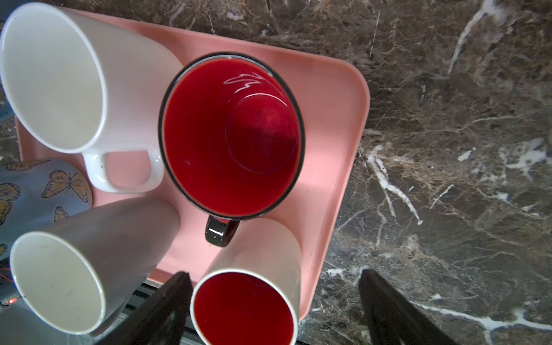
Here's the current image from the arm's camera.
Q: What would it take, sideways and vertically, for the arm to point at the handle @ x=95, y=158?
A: 5 in to the left, 1 in up
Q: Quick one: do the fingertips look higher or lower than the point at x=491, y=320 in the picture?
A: higher
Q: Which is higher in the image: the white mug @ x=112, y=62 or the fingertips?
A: the white mug @ x=112, y=62
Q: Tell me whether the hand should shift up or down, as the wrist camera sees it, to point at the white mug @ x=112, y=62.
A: up
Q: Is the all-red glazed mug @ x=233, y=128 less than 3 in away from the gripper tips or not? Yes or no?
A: no
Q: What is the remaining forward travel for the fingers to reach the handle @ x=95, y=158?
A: approx. 3 in
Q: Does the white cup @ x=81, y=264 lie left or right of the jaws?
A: left
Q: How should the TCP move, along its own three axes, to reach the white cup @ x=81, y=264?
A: 5 in to the left, 1 in down, 1 in forward
